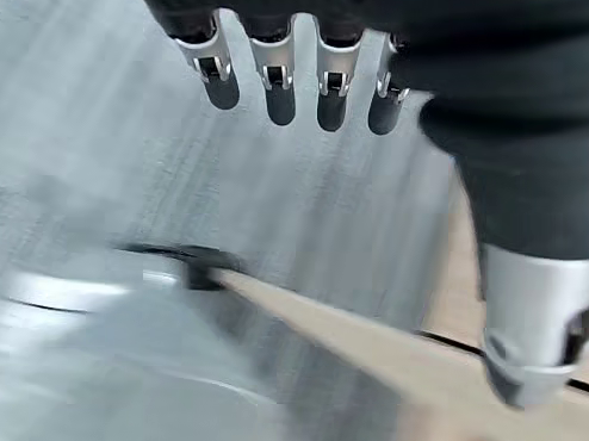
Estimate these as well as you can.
Operator: Depth reading at the point at (79,155) in inches? Just the number.
Robot: 22.4
Operator: Depth reading at the point at (490,207) in inches? Just the number.
Robot: 2.6
Operator: Depth reading at the point at (512,268) in inches? Just the number.
Robot: 2.8
